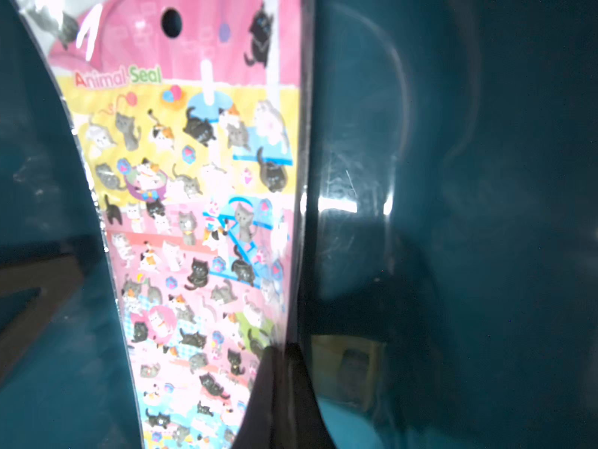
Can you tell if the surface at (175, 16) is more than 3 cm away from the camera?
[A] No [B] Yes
B
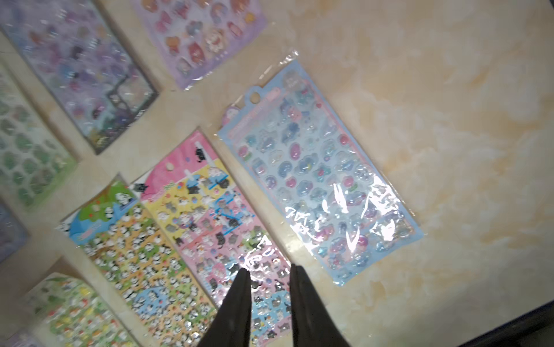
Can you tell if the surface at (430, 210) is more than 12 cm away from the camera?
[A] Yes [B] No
A
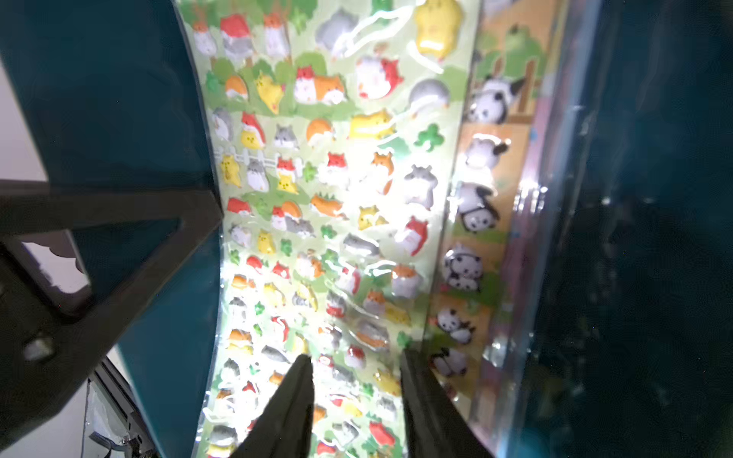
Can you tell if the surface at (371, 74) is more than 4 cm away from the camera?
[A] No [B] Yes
B
